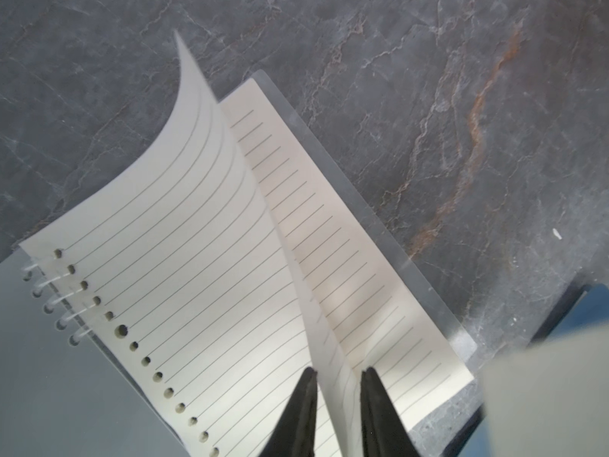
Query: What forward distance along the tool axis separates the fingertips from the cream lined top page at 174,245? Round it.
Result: 6 cm
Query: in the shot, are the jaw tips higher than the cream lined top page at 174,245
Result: No
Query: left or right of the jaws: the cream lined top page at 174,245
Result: Left
